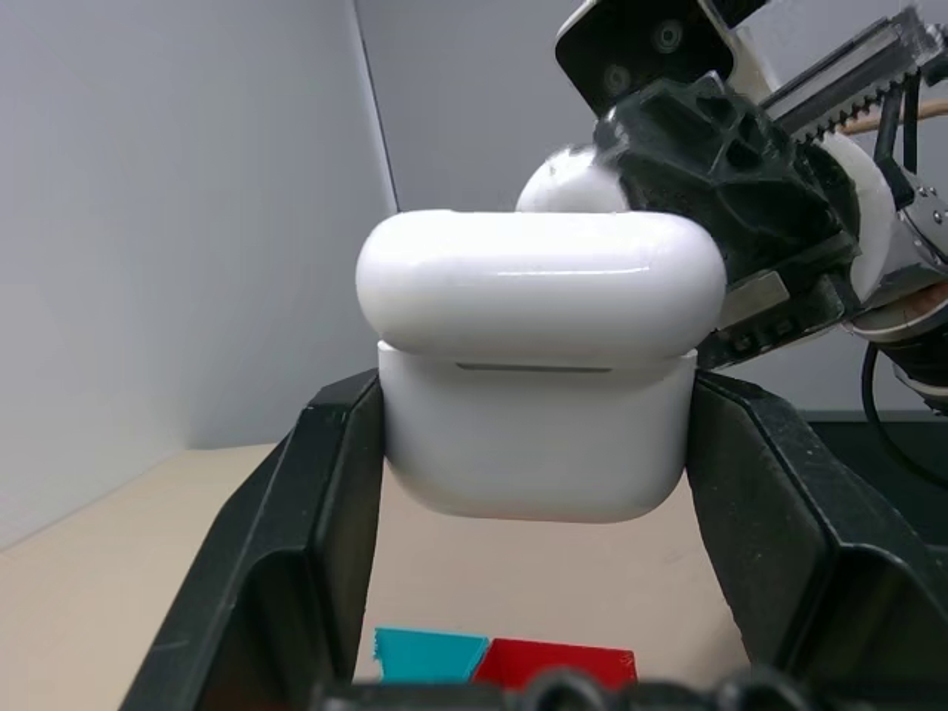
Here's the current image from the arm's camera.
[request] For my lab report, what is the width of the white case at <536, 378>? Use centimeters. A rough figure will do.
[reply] 5
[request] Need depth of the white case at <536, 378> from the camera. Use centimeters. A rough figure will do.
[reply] 9
